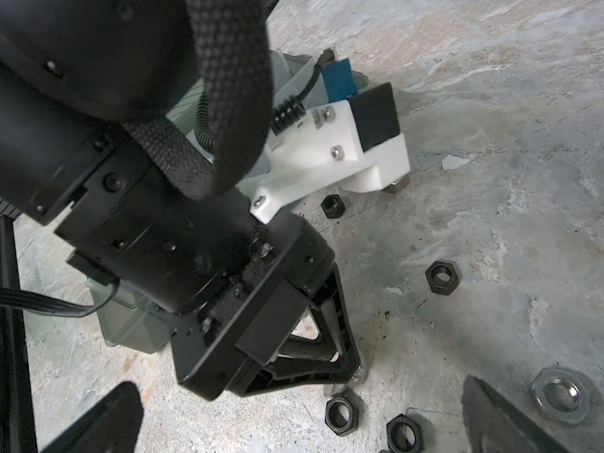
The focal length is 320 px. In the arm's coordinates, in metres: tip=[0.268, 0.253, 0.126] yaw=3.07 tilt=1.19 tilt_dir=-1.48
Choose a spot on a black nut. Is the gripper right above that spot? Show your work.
Black nut: at (405, 435)
Spot straight below the gripper: (376, 445)
Offset right in the picture ~ 0.018 m
Offset up in the picture ~ 0.003 m
Picture right, in the arm's axes = (cos(yaw), sin(yaw)) = (cos(3.07), sin(3.07)) = (-0.997, 0.072)
Picture up, in the arm's axes = (-sin(yaw), cos(yaw)) = (-0.072, -0.997)
Move = offset right * picture right + offset up * picture up = 0.018 * (-0.997, 0.072) + 0.003 * (-0.072, -0.997) = (-0.018, -0.002) m
Goal = tip + move = (0.268, 0.253) + (-0.018, -0.002) = (0.250, 0.251) m
Length of the move = sqrt((-0.018)**2 + (-0.002)**2) = 0.018 m
Lined up (within 0.02 m)? 0.018 < 0.02, so yes
